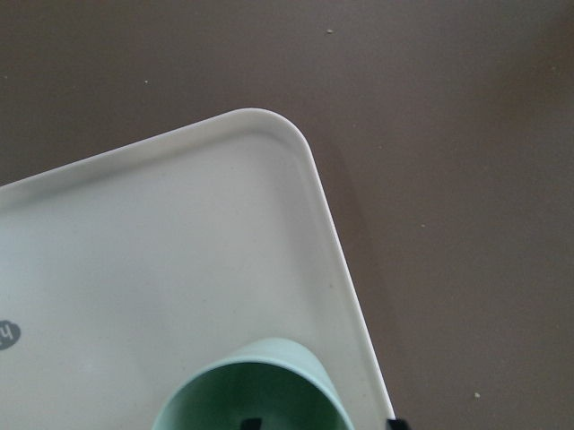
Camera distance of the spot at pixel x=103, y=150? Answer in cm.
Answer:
24.8
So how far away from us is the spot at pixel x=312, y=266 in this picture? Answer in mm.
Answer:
231
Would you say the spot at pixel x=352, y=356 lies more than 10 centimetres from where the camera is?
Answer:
yes
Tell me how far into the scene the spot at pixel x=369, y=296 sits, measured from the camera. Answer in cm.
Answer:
22.7
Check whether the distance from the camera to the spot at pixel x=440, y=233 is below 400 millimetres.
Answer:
yes
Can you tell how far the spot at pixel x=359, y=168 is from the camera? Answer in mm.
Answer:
234
